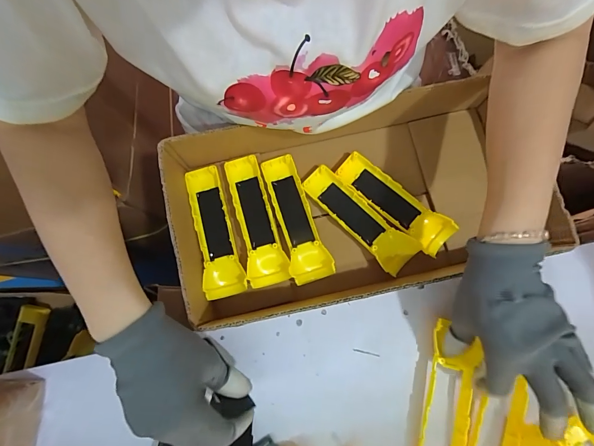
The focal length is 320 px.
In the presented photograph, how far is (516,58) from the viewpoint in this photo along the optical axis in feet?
0.981

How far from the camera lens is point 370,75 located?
10.79 inches

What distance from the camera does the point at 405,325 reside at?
360mm

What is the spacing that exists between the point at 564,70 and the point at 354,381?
354 millimetres

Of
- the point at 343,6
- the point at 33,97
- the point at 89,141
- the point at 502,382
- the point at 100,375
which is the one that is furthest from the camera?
the point at 100,375

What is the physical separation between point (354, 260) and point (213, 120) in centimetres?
26.3

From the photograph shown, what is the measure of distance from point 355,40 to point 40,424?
0.473m

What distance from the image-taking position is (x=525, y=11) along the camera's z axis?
9.86 inches

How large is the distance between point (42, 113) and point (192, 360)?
0.234 m

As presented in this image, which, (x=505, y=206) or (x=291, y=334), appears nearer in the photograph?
(x=505, y=206)

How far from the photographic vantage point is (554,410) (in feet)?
0.851

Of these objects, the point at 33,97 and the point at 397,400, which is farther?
the point at 397,400

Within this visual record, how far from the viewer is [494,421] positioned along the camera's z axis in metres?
0.338

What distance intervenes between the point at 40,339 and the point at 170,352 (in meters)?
0.444

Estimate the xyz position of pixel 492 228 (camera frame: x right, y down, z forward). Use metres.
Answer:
(0.168, 0.004, 0.279)

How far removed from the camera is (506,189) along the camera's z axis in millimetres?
282

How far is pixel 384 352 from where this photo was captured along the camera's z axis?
0.354 meters

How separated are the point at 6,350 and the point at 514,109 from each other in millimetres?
788

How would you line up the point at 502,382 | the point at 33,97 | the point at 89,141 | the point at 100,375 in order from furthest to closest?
the point at 100,375, the point at 89,141, the point at 502,382, the point at 33,97

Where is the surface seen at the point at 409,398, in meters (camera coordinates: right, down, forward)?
(0.120, 0.187, 0.345)

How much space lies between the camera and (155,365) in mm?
250

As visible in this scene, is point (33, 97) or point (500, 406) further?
point (500, 406)

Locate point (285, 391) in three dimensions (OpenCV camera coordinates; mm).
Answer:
(-12, 179, 345)
